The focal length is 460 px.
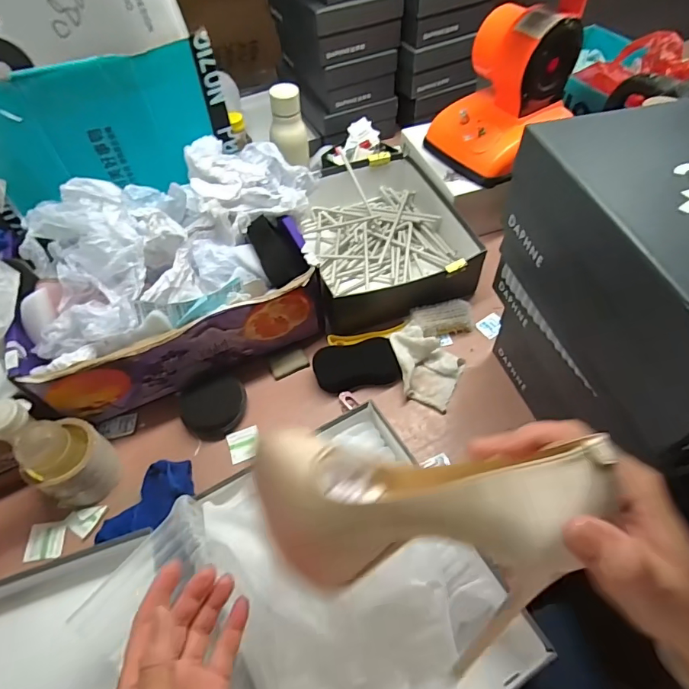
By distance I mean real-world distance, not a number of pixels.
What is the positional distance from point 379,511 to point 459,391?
428 mm

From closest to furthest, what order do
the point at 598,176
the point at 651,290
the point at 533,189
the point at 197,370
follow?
the point at 651,290
the point at 598,176
the point at 533,189
the point at 197,370

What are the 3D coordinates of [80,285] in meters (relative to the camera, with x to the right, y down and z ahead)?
(-0.348, -0.078, 0.600)

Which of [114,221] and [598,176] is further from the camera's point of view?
[114,221]

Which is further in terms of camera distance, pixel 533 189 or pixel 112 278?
pixel 112 278

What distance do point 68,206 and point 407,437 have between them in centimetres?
54.2

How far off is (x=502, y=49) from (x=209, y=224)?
0.522 m

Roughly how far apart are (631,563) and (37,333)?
66.7cm

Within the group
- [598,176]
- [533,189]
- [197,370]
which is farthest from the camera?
[197,370]

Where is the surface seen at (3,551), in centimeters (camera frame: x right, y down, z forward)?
(-44.2, 26.8, 59.1)

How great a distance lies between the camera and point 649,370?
0.346 metres

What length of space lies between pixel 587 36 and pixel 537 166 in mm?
839

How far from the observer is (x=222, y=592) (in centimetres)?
34.5

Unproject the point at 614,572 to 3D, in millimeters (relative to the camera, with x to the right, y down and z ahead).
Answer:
(114, 96, 192)

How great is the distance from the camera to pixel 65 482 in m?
0.550

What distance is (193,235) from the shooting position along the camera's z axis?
66.5 centimetres

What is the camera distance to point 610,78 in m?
0.846

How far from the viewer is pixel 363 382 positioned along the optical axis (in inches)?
26.55

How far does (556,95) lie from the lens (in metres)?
0.733

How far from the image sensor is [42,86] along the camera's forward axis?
0.584 meters

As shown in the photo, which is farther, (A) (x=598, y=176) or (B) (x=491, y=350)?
(B) (x=491, y=350)

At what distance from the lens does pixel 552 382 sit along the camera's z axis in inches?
20.98

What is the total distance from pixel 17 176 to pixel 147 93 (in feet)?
0.731
